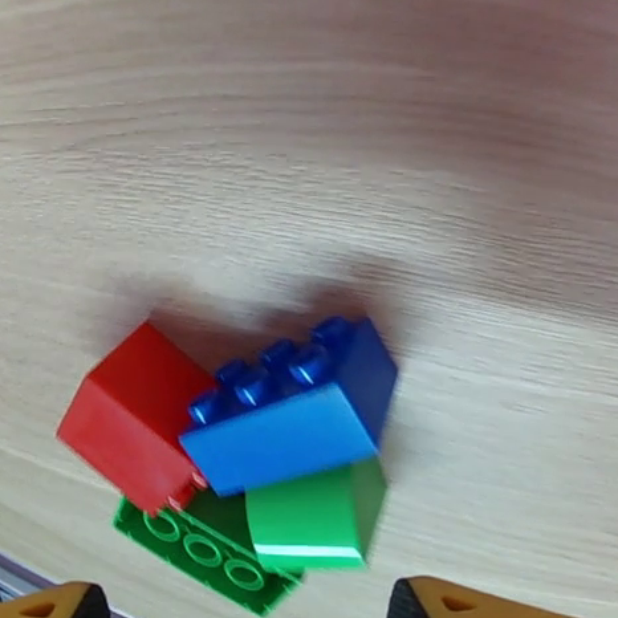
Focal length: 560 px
Operator: Does the green brick located at [202, 540] have to shift right or left so it's in the horizontal middle of the photo?
A. left B. right
Robot: B
Operator: Left or right: which way does the green lego located at [313, 521] travel to reach the green brick located at [202, 540] in this shot?
A. left B. right
Robot: A
